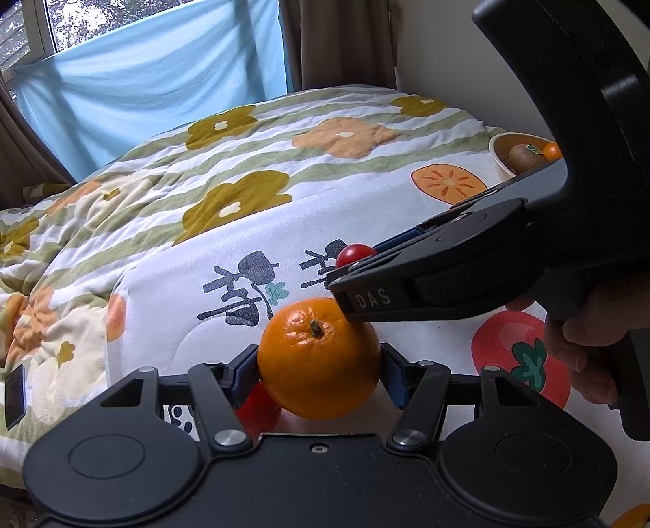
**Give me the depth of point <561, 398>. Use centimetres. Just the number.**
13.7

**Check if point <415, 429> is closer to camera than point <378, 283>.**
yes

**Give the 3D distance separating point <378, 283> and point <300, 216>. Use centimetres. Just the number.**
18.7

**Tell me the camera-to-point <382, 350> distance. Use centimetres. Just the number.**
12.9

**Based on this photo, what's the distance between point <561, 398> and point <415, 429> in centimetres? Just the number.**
15.6

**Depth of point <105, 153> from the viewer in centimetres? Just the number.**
108.1

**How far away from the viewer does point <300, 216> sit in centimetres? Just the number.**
27.2

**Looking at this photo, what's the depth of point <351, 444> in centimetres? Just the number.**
6.1

